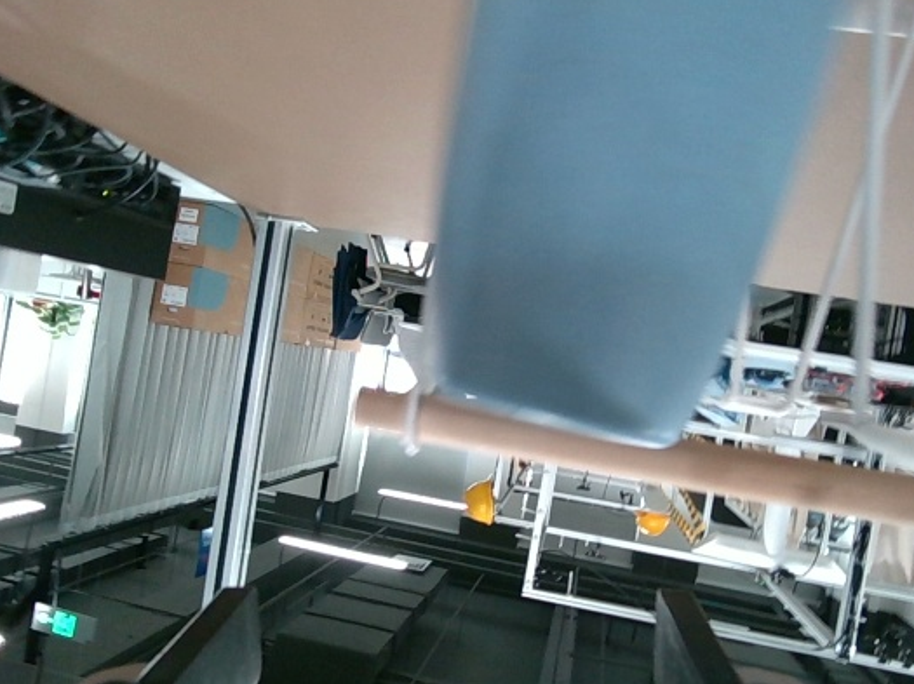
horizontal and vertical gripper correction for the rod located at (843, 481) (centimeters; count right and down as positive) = (9.8, -3.4)
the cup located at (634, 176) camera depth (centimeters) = 11.9
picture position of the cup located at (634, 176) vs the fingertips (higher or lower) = higher
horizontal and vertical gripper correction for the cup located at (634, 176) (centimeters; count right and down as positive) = (3.4, -10.1)
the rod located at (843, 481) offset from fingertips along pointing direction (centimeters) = 1.0
